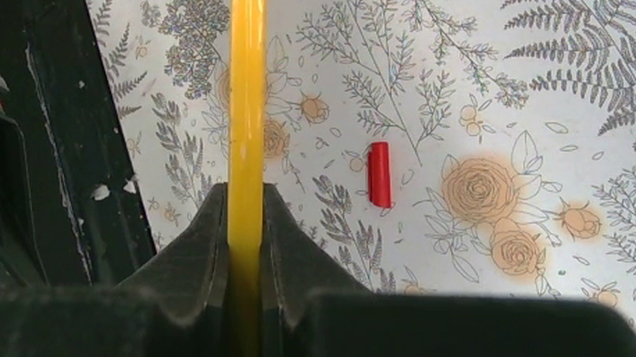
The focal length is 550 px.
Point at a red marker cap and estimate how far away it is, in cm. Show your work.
Location: (379, 153)
Edges: (379, 142), (379, 206)
Apparent size = 206 - 142 = 64 px
True size: about 4.1 cm
Distance from the camera = focal length * true size / apparent size = 550 * 4.1 / 64 = 35.2 cm
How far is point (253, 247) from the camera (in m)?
0.100
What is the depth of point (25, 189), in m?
0.214
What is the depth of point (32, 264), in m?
0.202
